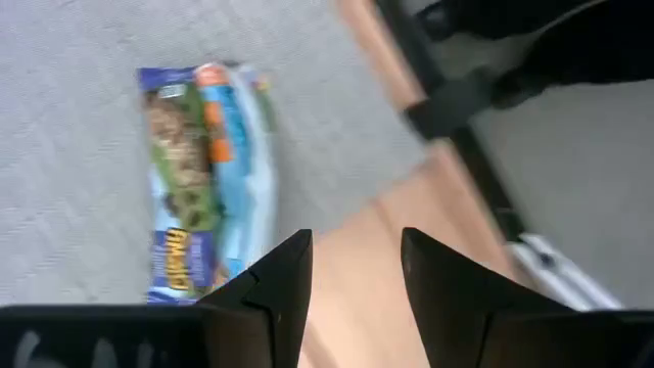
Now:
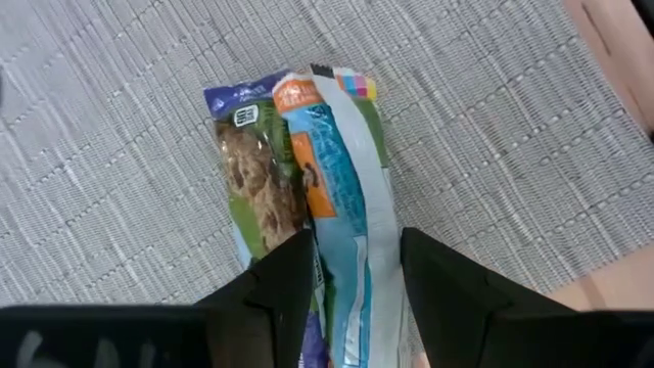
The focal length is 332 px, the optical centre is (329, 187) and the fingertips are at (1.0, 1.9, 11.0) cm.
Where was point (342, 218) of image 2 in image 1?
[239, 162]
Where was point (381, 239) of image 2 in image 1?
[264, 179]
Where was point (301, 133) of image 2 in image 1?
[213, 102]
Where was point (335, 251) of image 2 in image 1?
[230, 186]
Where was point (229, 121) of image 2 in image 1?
[155, 93]
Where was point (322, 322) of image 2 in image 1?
[212, 239]
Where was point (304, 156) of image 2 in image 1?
[212, 118]
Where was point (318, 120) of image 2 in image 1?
[226, 95]
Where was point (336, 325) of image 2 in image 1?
[226, 244]
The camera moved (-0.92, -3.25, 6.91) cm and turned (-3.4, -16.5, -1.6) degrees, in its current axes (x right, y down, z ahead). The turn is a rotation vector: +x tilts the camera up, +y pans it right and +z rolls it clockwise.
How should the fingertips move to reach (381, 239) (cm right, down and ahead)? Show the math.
Same point in image 1: (264, 179)
Lens distortion: small
Without the rotation = (264, 179) rotated by (3.4, 16.5, 1.6) degrees = (361, 159)
Disparity in y = 159 − 239 = -80 px
Pixels from centre = 159 − 187 = -28 px
Depth = (focal length × move down − pixels from centre × move ahead) / disparity = (332 × (-3.25) − (-28) × 6.91) / (-80) = (-1079 − (-193.48)) / (-80) = -885.52 / (-80) = 11.1 cm
Right of the camera = (x − centre x) × depth / focal length = (381 − 329) × 11.1 / 332 = 1.7 cm
Down from the camera = (y − centre y) × depth / focal length = (239 − 187) × 11.1 / 332 = 1.7 cm
From the fingertips = (right, down, depth) − fingertips = (1.7, 1.7, 11.1) − (1.0, 1.9, 11.0) = (0.7, -0.2, 0.1) cm
Between the fingers? yes
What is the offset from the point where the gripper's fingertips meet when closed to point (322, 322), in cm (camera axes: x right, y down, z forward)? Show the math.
Same point in image 1: (212, 239)
Lens distortion: small
Without the rotation = (212, 239) rotated by (3.4, 16.5, 1.6) degrees = (312, 215)
Disparity in y = 215 − 322 = -107 px
Pixels from centre = 215 − 187 = 28 px
Depth = (focal length × move down − pixels from centre × move ahead) / disparity = (332 × (-3.25) − 28 × 6.91) / (-107) = (-1079 − 193.48) / (-107) = -1272.48 / (-107) = 11.9 cm
Right of the camera = (x − centre x) × depth / focal length = (322 − 329) × 11.9 / 332 = -0.3 cm
Down from the camera = (y − centre y) × depth / focal length = (322 − 187) × 11.9 / 332 = 4.8 cm
From the fingertips = (right, down, depth) − fingertips = (-0.3, 4.8, 11.9) − (1.0, 1.9, 11.0) = (-1.3, 2.9, 0.9) cm
Between the fingers? no
